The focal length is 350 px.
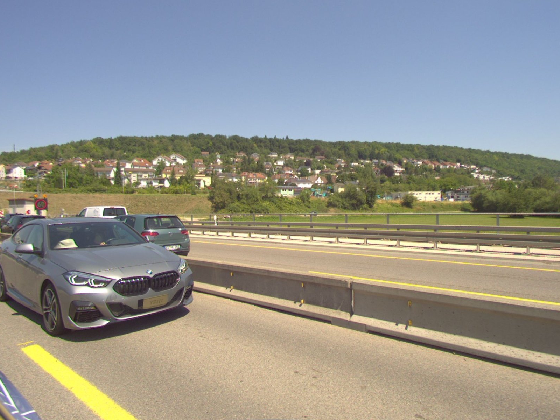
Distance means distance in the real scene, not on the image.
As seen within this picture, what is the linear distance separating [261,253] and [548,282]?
27.0 feet

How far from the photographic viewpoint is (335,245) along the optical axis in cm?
1442

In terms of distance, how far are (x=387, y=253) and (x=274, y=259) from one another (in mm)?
4130

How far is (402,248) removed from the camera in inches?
506

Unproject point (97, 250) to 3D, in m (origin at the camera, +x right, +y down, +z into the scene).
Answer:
(-2.88, 0.63, 5.49)

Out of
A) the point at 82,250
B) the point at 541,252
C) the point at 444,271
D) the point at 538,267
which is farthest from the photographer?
the point at 541,252

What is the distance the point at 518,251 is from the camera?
11119 millimetres

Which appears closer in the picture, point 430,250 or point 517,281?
point 517,281

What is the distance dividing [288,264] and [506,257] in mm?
6358

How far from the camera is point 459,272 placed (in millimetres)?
8290

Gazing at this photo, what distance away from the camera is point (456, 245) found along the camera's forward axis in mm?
12803

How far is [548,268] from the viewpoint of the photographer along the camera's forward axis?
8712 mm

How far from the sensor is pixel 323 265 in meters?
9.59

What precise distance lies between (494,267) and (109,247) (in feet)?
30.0

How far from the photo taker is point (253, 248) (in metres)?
14.3

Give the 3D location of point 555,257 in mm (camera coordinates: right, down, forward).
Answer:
(7794, 1304, 9952)

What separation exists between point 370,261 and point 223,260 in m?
4.46

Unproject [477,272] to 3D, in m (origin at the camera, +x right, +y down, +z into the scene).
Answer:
(4.55, 1.41, 8.11)

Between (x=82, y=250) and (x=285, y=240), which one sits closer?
(x=82, y=250)

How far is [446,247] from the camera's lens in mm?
12530

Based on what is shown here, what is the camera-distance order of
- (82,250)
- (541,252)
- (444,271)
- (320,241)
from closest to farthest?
(82,250)
(444,271)
(541,252)
(320,241)

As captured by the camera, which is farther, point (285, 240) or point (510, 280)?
point (285, 240)

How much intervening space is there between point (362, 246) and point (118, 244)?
9.64 meters
